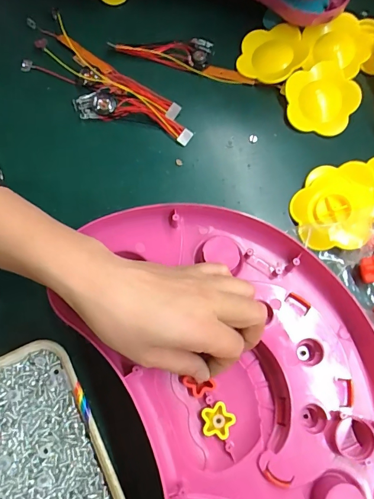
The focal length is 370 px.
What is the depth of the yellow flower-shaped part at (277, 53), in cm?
42.6
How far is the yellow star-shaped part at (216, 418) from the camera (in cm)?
29.5
